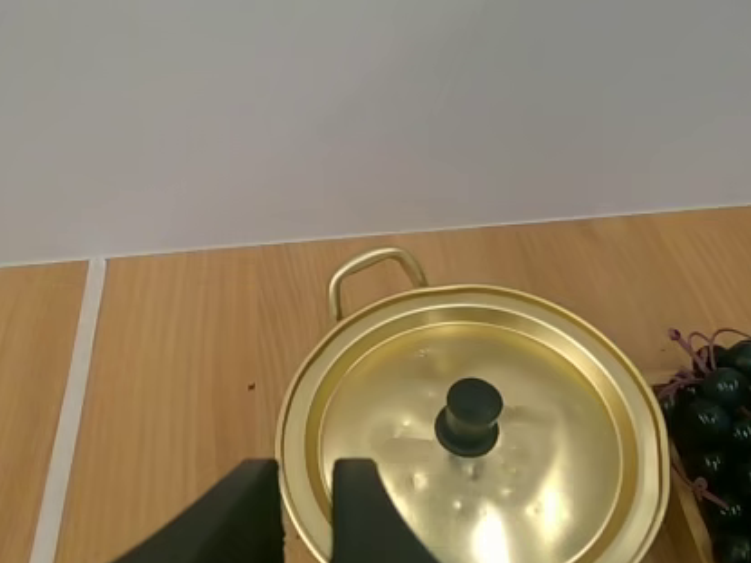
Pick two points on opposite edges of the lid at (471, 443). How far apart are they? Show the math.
Physical span ~ 17.0 cm
Edges: (293, 382), (662, 510)
Apparent span = sqrt((662 - 293)**2 + (510 - 382)**2) = 391 px
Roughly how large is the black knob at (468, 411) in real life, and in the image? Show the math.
Physical span ~ 3.3 cm
Edges: (462, 455), (474, 378)
Apparent span = sqrt((474 - 462)**2 + (455 - 378)**2) = 78 px
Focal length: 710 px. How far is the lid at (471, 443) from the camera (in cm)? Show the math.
Distance = focal length * physical span / apparent span = 710 * 17.0 / 391 = 30.9 cm
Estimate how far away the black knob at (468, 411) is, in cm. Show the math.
Distance = focal length * physical span / apparent span = 710 * 3.3 / 78 = 30.0 cm
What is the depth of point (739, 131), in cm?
45.6
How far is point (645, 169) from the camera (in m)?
0.475
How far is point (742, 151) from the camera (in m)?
0.471
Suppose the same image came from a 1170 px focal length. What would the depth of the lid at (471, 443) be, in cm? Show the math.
Distance = focal length * physical span / apparent span = 1170 * 17.0 / 391 = 50.9 cm
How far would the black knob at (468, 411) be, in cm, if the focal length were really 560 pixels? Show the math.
Distance = focal length * physical span / apparent span = 560 * 3.3 / 78 = 23.7 cm
